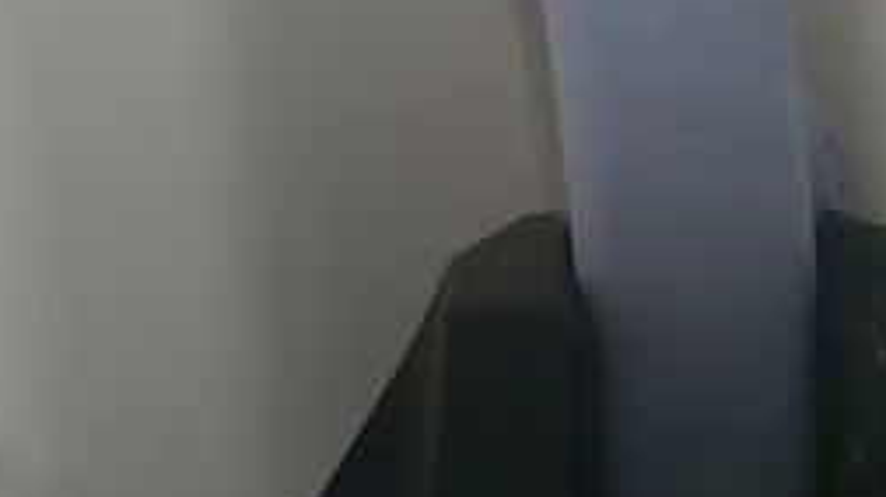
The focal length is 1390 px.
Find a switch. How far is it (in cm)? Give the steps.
Position in the image: (660, 232)
Endpoints: (561, 139), (804, 106)
Apparent size = sqrt((804 - 561)^2 + (139 - 106)^2) = 245 px
True size ≈ 1.5 cm
Distance = focal length * true size / apparent size = 1390 * 1.5 / 245 = 8.5 cm
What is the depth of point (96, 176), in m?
0.114
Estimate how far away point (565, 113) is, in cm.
8.0
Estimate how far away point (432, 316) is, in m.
0.076
